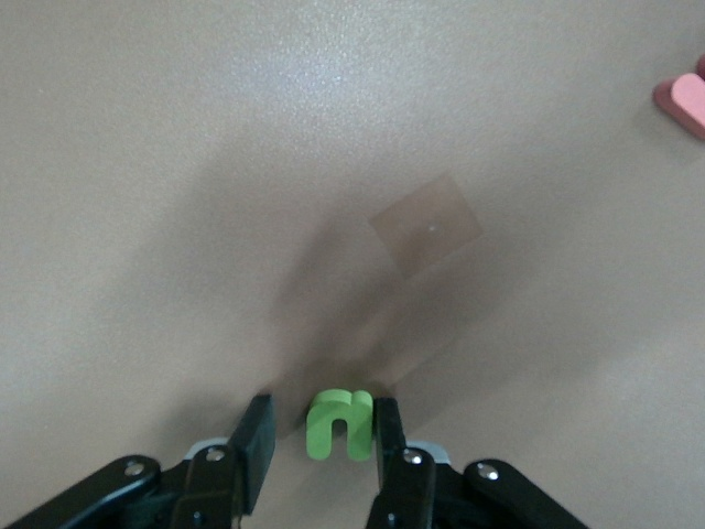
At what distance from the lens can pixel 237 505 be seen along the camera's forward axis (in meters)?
0.114

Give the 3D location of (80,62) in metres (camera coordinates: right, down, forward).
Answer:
(-0.085, -0.063, 0.130)

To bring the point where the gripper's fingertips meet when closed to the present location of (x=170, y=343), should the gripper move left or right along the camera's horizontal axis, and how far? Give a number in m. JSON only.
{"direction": "left", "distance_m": 0.055}

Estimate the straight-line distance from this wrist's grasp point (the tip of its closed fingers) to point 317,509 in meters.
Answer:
0.038

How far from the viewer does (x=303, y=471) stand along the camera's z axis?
6.46 inches

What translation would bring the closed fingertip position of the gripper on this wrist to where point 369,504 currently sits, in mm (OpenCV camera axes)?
(16, 34, 4)

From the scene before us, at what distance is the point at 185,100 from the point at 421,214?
3.25 inches

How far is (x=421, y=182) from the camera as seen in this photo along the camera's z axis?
0.449 ft

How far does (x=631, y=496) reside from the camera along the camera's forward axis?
164 millimetres

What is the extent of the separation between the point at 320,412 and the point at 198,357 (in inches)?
1.88

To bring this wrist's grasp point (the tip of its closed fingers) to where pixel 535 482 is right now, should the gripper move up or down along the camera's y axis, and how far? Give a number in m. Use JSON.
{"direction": "down", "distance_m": 0.024}

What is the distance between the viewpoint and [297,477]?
6.50 inches

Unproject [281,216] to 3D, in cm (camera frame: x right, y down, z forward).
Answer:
(-2.4, -1.6, 14.0)

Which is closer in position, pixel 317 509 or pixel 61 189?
pixel 61 189

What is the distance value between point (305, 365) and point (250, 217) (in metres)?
0.056

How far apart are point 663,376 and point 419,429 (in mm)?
90

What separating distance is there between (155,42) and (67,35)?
1.06 inches

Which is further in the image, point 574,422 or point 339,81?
point 574,422

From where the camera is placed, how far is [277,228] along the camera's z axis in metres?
0.141

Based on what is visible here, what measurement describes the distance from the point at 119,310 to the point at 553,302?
0.496 ft

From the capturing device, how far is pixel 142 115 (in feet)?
0.438

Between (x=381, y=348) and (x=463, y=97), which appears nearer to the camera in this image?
(x=463, y=97)

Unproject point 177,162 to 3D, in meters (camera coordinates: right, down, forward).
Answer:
(-0.057, -0.033, 0.137)

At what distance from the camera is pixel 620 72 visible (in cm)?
12.7

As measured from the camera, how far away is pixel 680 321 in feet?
0.480
